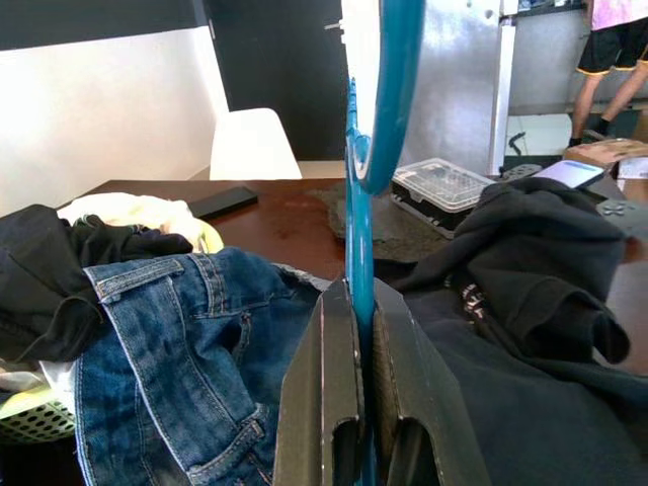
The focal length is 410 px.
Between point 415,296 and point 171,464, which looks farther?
point 415,296

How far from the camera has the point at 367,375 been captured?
0.083 metres

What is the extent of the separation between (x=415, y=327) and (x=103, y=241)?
0.315m

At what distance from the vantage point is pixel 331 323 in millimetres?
81

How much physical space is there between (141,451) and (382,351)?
0.957ft

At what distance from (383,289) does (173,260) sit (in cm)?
23.5

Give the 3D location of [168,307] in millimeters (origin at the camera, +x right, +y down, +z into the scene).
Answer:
(-103, 47, 274)

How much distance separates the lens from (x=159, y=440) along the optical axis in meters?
0.300

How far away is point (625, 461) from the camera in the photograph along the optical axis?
214mm

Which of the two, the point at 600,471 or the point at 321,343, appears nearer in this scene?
the point at 321,343

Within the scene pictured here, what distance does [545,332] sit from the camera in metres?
0.276

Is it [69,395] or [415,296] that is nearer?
[69,395]

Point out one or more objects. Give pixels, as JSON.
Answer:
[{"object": "hanger", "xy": [356, 222]}]

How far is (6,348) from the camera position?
27.0 cm

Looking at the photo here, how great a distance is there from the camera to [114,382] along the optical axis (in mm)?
290

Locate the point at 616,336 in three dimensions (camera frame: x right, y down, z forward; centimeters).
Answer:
(20.6, 7.0, 28.4)

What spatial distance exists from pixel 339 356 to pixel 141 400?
0.283 metres

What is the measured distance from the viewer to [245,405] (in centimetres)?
29.7
